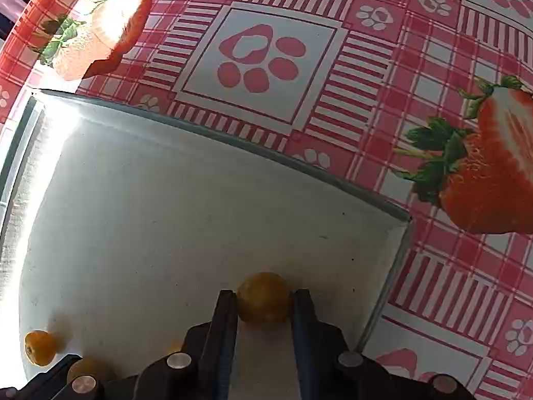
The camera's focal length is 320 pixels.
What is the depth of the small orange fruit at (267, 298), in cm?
11.9
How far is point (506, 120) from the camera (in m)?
0.113
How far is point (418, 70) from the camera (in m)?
0.127
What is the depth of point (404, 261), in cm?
12.2
